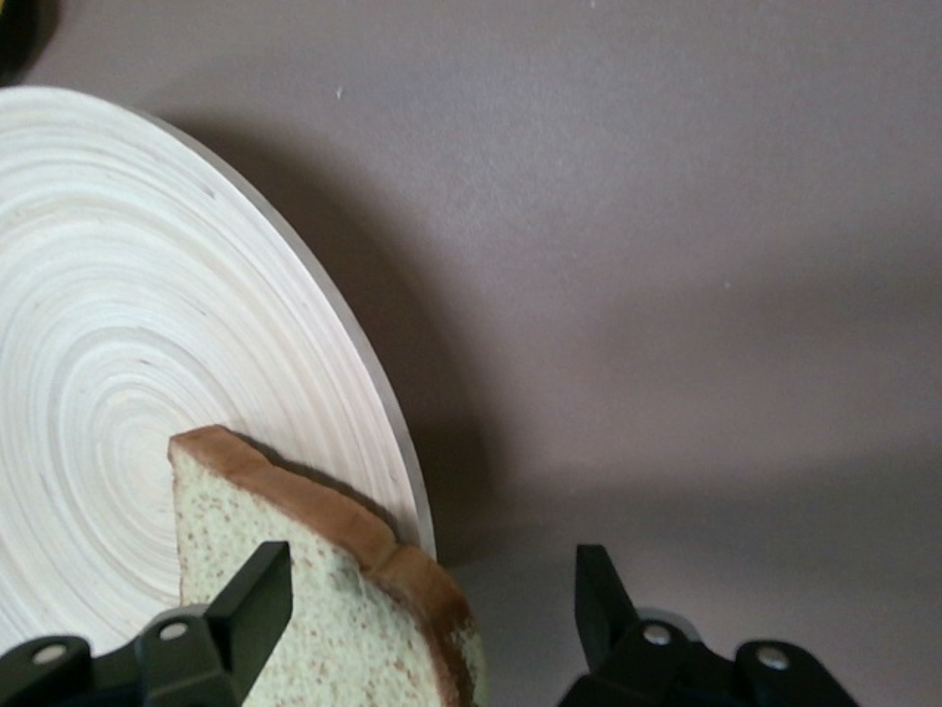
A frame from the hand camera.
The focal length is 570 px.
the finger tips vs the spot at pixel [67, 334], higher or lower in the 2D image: lower
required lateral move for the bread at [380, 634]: left
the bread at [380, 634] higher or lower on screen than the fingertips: lower
